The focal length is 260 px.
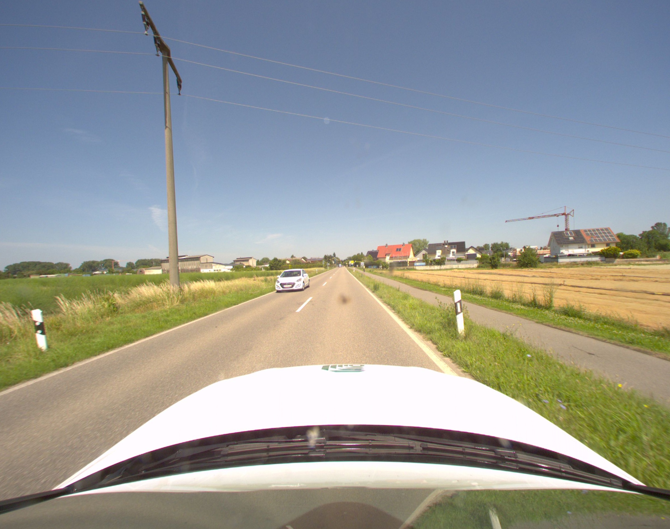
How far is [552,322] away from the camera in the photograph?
796 centimetres

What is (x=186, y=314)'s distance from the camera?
8.64 m

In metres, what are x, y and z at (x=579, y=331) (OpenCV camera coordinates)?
(6.57, 1.77, 6.92)

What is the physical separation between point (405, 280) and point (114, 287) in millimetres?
24078

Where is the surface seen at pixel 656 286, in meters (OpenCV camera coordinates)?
(21.70, 1.51, 17.31)

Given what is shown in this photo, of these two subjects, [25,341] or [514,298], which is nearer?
[25,341]

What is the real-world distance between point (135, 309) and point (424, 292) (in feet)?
52.2

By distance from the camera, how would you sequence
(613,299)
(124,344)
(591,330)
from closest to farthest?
(124,344)
(591,330)
(613,299)

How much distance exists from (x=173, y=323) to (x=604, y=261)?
108060mm

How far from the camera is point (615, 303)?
37.1 ft

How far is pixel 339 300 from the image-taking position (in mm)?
11220

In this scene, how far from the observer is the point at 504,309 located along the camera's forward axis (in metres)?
10.3

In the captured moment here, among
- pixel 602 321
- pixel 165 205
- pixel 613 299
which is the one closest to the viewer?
pixel 602 321

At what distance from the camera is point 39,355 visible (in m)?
4.93

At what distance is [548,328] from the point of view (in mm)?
7357

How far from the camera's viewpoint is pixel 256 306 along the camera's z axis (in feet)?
34.5

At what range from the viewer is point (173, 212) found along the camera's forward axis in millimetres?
12127

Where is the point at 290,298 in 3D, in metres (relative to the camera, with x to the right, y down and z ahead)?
(-2.21, 1.65, 13.05)

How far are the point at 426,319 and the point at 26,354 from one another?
27.8 ft

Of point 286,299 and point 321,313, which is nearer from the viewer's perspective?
point 321,313

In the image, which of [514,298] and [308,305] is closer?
[308,305]

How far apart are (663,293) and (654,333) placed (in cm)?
1301

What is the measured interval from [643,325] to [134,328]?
13.6m
